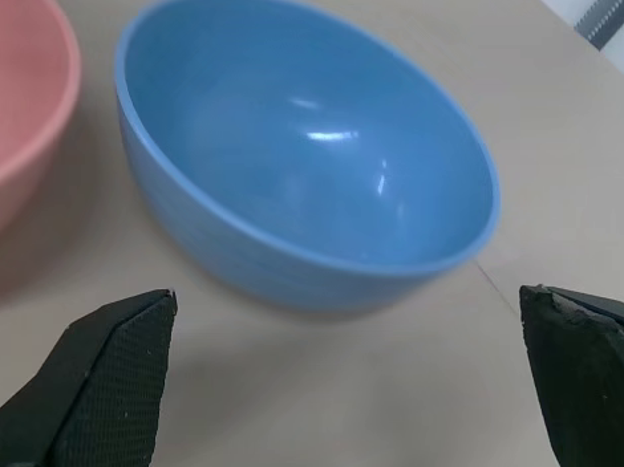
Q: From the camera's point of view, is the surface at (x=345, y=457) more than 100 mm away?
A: Yes.
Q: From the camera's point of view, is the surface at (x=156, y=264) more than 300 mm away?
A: No.
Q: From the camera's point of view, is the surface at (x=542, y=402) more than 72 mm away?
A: Yes.
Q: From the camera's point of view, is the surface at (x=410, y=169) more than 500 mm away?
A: No.
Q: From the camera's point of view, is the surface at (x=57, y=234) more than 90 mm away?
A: Yes.
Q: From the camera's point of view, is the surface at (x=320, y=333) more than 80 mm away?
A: Yes.
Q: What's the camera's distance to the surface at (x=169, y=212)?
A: Close to 150 mm.
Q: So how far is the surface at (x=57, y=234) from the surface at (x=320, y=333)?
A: About 98 mm, straight-line.
